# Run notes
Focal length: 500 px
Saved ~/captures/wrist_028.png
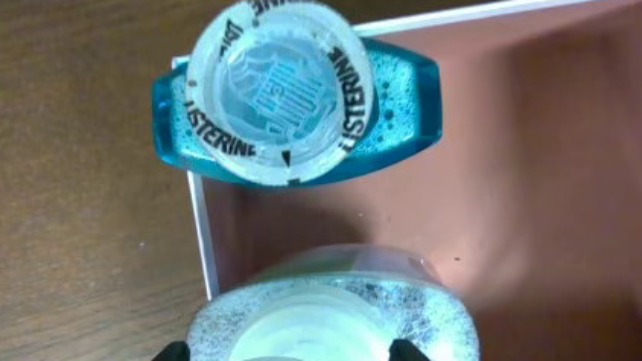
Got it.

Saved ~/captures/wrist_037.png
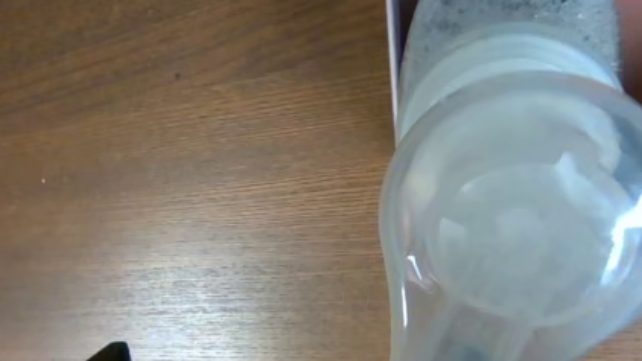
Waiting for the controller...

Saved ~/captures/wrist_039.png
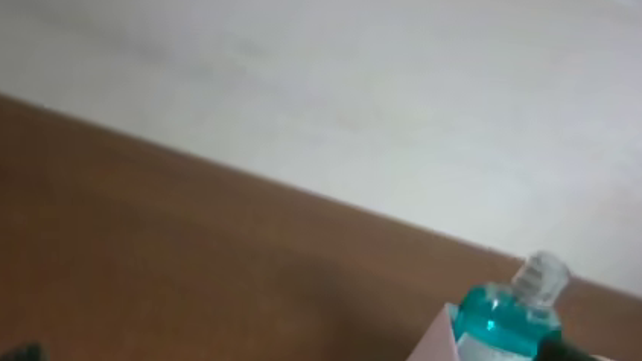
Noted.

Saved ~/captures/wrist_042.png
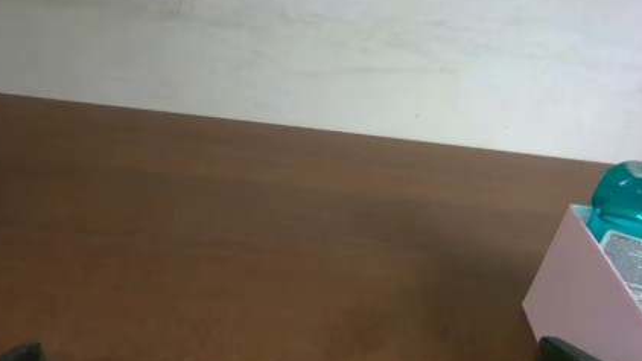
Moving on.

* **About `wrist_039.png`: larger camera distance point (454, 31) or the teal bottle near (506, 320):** point (454, 31)
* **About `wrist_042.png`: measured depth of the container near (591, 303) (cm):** 29.5
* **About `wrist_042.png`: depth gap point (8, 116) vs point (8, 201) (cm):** 14.0
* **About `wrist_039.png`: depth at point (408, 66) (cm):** 62.6
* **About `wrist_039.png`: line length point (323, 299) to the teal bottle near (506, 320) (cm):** 19.3
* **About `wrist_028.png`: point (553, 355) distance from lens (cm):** 25.8
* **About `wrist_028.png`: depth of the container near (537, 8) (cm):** 16.7
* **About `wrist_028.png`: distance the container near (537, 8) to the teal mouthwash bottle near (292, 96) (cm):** 12.3
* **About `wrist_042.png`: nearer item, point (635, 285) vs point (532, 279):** point (635, 285)
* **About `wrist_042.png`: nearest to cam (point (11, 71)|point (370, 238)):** point (370, 238)
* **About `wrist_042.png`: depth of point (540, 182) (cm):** 57.7
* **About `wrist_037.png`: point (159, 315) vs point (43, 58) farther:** point (159, 315)
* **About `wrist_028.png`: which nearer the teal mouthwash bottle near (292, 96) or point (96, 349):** teal mouthwash bottle near (292, 96)
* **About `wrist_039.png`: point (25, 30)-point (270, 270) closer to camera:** point (270, 270)
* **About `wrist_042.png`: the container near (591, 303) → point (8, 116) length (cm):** 58.9
